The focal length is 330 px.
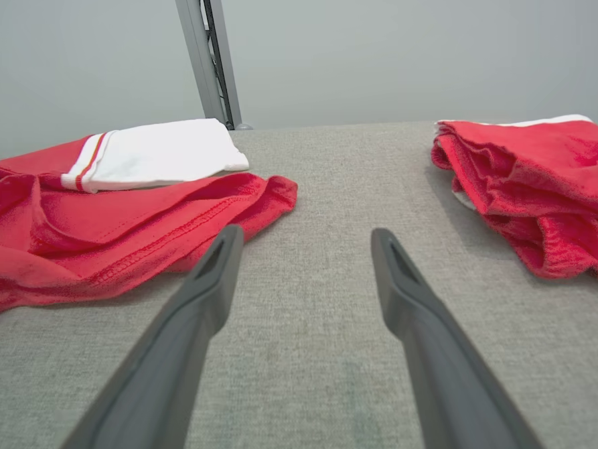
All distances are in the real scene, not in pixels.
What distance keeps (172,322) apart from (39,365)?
0.13 m

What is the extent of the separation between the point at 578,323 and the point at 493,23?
0.58m

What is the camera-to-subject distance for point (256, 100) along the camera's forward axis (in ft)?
2.06

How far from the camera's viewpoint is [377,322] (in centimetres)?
15.8

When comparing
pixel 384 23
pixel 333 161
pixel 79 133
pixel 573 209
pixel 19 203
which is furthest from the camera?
pixel 79 133

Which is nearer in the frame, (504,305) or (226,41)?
(504,305)

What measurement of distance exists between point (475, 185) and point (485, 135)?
1.36 inches

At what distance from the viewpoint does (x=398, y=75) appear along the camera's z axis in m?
0.59

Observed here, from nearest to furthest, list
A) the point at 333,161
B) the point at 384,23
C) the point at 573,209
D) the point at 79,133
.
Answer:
the point at 573,209, the point at 333,161, the point at 384,23, the point at 79,133

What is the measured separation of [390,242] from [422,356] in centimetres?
3.4

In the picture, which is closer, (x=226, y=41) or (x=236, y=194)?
(x=236, y=194)

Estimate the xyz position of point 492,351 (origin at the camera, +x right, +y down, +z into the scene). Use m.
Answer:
(0.087, 0.057, 0.144)

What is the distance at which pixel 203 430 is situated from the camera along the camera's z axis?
129 millimetres

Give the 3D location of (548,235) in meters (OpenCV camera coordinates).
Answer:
(0.124, 0.006, 0.157)

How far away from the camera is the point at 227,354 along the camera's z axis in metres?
0.15

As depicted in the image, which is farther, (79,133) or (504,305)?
(79,133)

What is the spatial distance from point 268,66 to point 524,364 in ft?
1.93

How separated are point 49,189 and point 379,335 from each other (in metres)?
0.23

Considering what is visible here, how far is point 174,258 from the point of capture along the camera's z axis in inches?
6.82

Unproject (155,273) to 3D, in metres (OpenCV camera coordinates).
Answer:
(-0.073, 0.025, 0.170)

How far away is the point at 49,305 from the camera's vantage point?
17.8 centimetres

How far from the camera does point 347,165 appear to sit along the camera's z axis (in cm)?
27.4

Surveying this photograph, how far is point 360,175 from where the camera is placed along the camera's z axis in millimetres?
258
